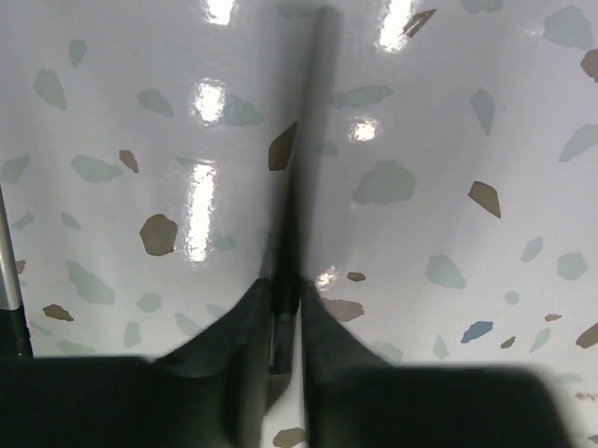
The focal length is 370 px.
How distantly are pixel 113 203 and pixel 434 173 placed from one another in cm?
11.7

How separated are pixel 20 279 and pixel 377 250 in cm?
14.9

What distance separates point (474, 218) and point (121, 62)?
0.434ft

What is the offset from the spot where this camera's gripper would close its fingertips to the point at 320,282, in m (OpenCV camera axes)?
(0.014, -0.002, 0.002)

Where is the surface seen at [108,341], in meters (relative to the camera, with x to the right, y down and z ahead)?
(-0.091, 0.053, 0.167)

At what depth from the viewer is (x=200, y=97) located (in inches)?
4.62

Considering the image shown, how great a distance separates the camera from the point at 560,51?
0.359 ft

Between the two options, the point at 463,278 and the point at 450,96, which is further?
the point at 463,278

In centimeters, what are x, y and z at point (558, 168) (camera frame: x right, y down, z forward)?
(8.9, -2.1, 12.6)

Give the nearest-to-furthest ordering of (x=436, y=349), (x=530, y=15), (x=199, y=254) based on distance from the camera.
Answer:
(x=530, y=15)
(x=199, y=254)
(x=436, y=349)

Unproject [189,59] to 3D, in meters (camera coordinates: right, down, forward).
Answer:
(-0.036, -0.052, 0.112)

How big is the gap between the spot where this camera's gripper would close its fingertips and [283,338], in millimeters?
28

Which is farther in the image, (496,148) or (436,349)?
(436,349)

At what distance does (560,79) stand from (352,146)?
6.7cm

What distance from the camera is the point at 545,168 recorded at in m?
0.127

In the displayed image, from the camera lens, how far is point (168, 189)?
0.433 ft

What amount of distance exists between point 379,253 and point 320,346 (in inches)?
2.76

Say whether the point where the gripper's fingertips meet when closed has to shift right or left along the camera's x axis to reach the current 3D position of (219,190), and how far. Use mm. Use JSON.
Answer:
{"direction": "left", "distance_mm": 23}

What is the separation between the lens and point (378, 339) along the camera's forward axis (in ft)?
0.540

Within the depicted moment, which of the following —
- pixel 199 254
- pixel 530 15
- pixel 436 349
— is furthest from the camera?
pixel 436 349

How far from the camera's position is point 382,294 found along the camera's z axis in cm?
15.3

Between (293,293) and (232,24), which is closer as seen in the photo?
(232,24)

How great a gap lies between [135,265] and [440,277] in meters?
0.124

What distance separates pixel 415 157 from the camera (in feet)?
0.412

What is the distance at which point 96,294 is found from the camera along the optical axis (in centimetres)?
15.5

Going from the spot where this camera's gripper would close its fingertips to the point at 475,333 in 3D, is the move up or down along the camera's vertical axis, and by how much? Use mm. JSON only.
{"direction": "down", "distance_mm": 24}

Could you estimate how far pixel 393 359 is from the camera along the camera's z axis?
0.170 meters
